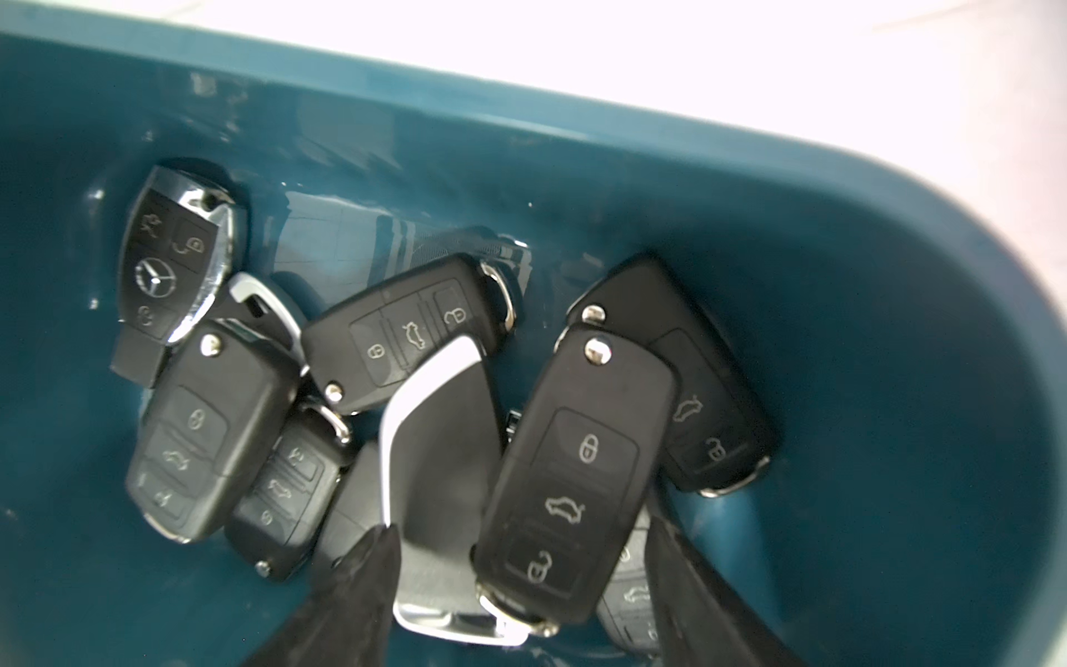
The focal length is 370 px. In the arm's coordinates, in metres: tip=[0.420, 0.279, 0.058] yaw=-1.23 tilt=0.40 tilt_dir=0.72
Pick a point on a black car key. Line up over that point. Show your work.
Black car key: pixel (720, 434)
Spot straight below the gripper: (525, 546)
Error right in the picture ≈ 0.052 m
Error up in the picture ≈ 0.024 m
Picture right, in the arm's axes = (cos(yaw), sin(yaw)) = (cos(-1.23), sin(-1.23)) = (0.334, -0.942)
Picture up, in the arm's axes = (-sin(yaw), cos(yaw)) = (0.942, 0.334)
Move = error right · picture right + error up · picture up = 0.052 · (0.334, -0.942) + 0.024 · (0.942, 0.334) = (0.040, -0.041) m
New position = tip + move = (0.420, 0.279) + (0.040, -0.041) = (0.460, 0.238) m
Distance to move = √(0.040² + (-0.041)²) = 0.057 m
Lined up to begin with (within 0.02 m)? 0.057 ≥ 0.02, so no
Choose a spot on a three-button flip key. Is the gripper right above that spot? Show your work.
Three-button flip key: pixel (583, 450)
Spot straight below the gripper: (525, 546)
Error right in the picture ≈ 0.014 m
Error up in the picture ≈ 0.025 m
Picture right, in the arm's axes = (cos(yaw), sin(yaw)) = (cos(-1.23), sin(-1.23)) = (0.334, -0.942)
Picture up, in the arm's axes = (-sin(yaw), cos(yaw)) = (0.942, 0.334)
Move = error right · picture right + error up · picture up = 0.014 · (0.334, -0.942) + 0.025 · (0.942, 0.334) = (0.028, -0.005) m
New position = tip + move = (0.420, 0.279) + (0.028, -0.005) = (0.448, 0.274) m
Distance to move = √(0.028² + (-0.005)²) = 0.028 m
Lined up (within 0.02 m)? 0.028 ≥ 0.02, so no
